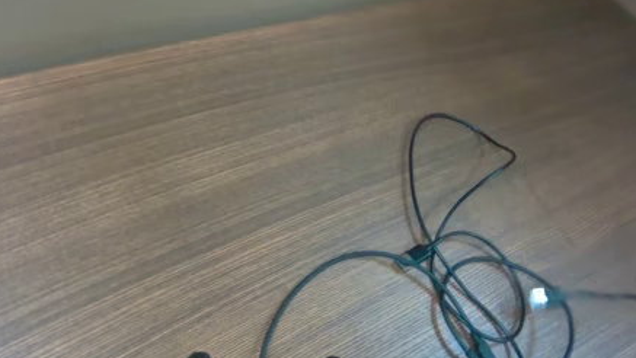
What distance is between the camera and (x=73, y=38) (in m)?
0.436

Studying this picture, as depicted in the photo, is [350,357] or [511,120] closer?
[350,357]

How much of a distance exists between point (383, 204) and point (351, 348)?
14.7cm

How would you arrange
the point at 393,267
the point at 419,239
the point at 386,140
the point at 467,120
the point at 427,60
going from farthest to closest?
1. the point at 427,60
2. the point at 467,120
3. the point at 386,140
4. the point at 419,239
5. the point at 393,267

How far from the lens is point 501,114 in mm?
596

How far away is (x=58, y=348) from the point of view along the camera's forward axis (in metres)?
0.302

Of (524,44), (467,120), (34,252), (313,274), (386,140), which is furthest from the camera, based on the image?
(524,44)

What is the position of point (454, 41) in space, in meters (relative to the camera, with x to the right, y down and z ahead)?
(0.178, -0.180, 0.654)

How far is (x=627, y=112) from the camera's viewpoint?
2.249 ft

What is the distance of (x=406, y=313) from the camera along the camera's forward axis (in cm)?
40.4

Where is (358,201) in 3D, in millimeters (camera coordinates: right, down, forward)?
(37, 22, 454)

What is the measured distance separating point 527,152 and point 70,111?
0.492 meters

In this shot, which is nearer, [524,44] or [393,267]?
[393,267]

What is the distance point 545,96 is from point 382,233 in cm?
34.6

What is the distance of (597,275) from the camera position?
1.633 feet

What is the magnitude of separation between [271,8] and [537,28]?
0.414 meters

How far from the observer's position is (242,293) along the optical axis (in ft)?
1.202

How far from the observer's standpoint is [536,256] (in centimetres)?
48.5

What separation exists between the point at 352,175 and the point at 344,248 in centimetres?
8.2

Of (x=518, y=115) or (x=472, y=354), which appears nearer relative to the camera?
(x=472, y=354)

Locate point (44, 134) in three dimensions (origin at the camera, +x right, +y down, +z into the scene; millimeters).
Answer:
(-236, -39, 388)

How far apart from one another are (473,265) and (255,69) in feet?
0.975

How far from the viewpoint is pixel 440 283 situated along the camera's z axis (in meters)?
0.425
